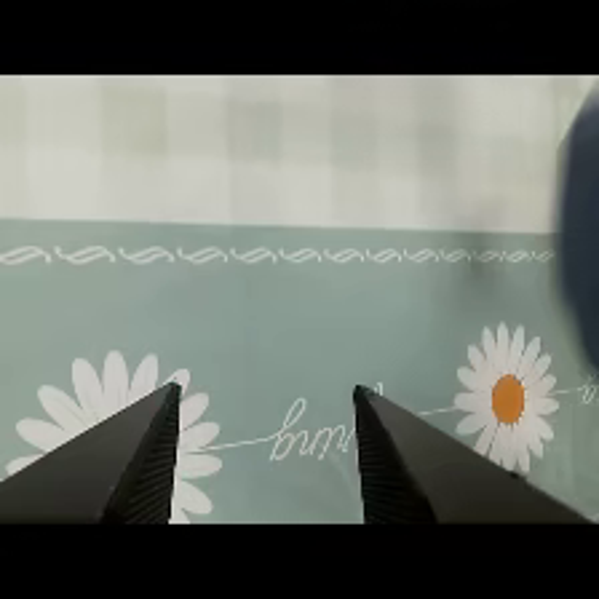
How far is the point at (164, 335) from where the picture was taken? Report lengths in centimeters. It's about 36.6 centimeters away.
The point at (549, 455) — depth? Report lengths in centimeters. 52.2 centimeters, roughly.
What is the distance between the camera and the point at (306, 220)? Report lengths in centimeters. Maybe 41.3 centimeters.
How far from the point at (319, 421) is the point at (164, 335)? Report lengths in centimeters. I get 11.8 centimeters.
